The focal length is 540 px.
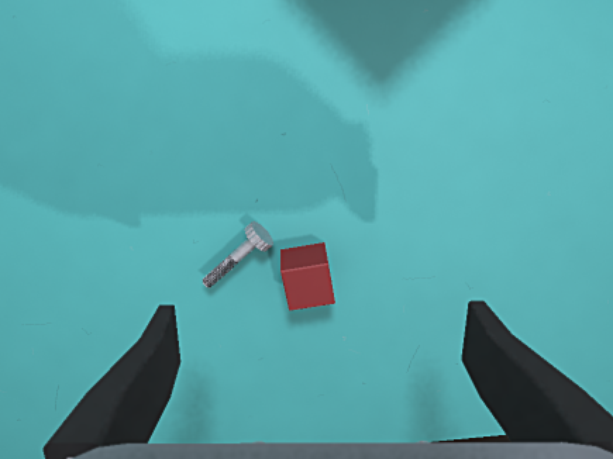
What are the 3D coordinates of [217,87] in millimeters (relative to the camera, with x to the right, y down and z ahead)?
(-38, -60, 226)

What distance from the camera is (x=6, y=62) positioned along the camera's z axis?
0.217 m

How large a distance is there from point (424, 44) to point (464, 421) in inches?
8.12

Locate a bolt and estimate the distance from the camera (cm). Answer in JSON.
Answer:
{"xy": [238, 254], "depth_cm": 24.9}

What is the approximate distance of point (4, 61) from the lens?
0.217 meters

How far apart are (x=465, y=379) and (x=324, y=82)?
17.6cm

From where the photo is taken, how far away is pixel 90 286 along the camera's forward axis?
0.265 meters

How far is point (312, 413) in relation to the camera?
1.003 feet

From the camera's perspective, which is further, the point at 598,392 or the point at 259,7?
the point at 598,392

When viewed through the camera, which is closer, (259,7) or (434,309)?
(259,7)

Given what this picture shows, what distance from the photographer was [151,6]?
21.1 cm

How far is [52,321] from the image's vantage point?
0.895 ft

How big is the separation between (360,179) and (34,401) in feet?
0.712

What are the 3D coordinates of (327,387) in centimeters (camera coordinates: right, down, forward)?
(1.1, 8.6, 29.8)

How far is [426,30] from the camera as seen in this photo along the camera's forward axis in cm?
22.1

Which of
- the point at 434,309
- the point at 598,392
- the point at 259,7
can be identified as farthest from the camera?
the point at 598,392

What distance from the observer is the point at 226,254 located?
260 mm

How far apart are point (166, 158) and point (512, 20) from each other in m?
0.154

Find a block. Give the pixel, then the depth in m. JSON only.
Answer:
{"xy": [306, 276], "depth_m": 0.243}
